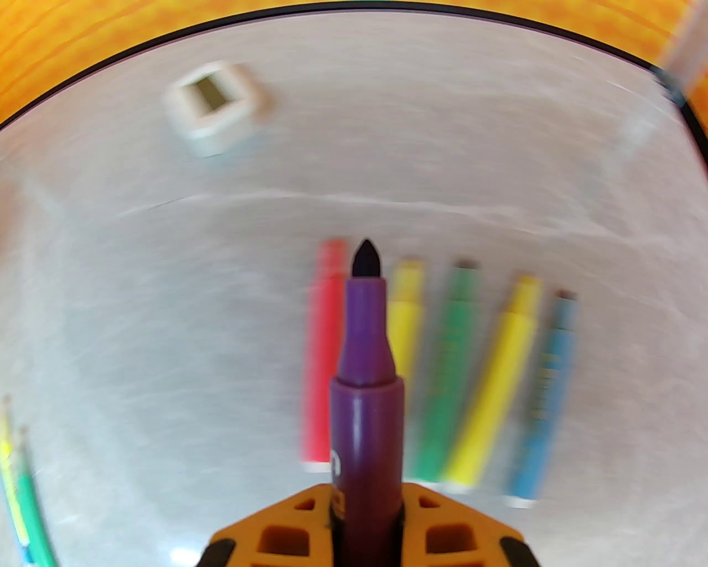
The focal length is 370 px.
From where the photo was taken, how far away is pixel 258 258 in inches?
8.36

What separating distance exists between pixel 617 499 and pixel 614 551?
0.135 ft

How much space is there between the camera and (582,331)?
7.47 inches

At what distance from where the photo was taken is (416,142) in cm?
22.8

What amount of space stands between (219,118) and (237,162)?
0.115 feet

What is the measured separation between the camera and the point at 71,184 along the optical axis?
0.247m

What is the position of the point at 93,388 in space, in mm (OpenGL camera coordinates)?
(-179, -57, -197)

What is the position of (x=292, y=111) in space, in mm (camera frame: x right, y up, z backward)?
(-47, 141, -242)

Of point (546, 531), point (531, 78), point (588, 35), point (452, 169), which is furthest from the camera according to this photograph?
point (588, 35)

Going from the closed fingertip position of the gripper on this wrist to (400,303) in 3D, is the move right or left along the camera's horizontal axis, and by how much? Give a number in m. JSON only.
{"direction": "right", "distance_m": 0.019}

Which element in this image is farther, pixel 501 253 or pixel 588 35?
pixel 588 35

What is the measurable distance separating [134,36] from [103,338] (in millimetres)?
398

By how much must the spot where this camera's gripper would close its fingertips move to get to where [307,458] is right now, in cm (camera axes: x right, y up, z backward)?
(-2.7, -2.7, -8.2)

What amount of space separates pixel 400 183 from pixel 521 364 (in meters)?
0.129

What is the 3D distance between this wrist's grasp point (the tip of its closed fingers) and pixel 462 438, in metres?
0.095

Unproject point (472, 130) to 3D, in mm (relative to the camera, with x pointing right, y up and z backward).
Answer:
(81, 121, -230)

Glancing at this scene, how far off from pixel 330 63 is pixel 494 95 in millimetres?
134

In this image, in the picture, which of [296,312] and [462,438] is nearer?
[462,438]

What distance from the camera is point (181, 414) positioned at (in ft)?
0.626

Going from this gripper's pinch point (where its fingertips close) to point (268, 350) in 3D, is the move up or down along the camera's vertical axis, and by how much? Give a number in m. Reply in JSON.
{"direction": "up", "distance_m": 0.024}

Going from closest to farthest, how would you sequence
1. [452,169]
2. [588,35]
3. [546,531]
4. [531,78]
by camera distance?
[546,531]
[452,169]
[531,78]
[588,35]

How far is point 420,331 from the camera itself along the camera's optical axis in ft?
0.643

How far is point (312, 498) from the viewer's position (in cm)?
7.8

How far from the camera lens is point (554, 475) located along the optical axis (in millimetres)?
170

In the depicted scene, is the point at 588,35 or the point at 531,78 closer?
the point at 531,78

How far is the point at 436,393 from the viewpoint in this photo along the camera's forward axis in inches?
6.87

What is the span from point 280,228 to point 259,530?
18.1 centimetres
